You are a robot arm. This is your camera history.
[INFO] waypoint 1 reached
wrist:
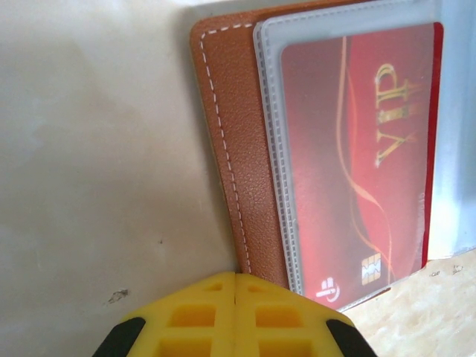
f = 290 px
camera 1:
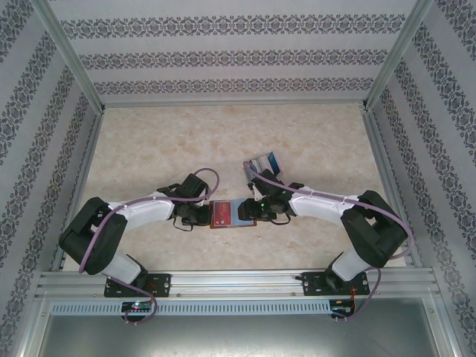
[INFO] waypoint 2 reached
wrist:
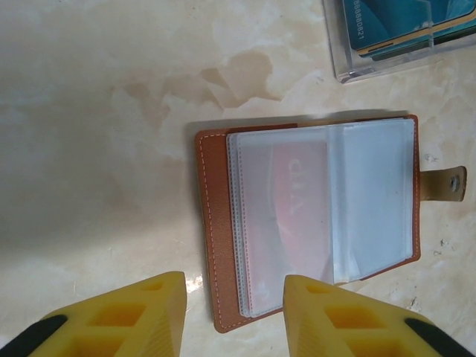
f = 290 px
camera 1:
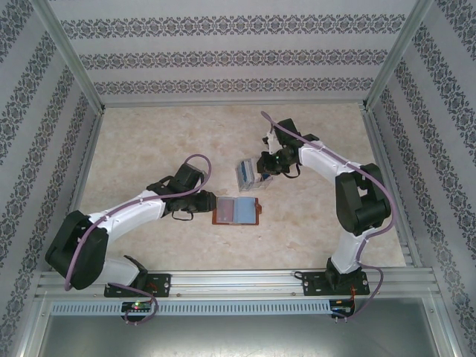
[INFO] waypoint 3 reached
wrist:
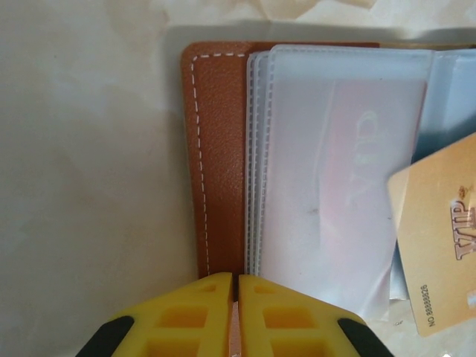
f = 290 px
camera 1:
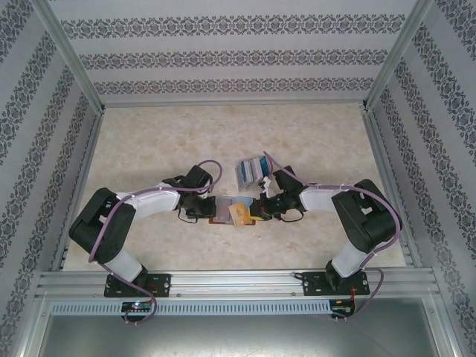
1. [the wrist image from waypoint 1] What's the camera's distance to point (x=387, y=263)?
10.4 cm
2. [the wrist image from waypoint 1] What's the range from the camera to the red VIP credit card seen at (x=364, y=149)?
8.6 cm
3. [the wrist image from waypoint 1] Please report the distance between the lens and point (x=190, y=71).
7.2 cm
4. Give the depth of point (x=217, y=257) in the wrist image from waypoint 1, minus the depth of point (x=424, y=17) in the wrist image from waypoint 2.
-5.2 cm
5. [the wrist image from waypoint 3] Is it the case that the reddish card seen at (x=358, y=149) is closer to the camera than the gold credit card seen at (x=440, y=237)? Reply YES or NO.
YES
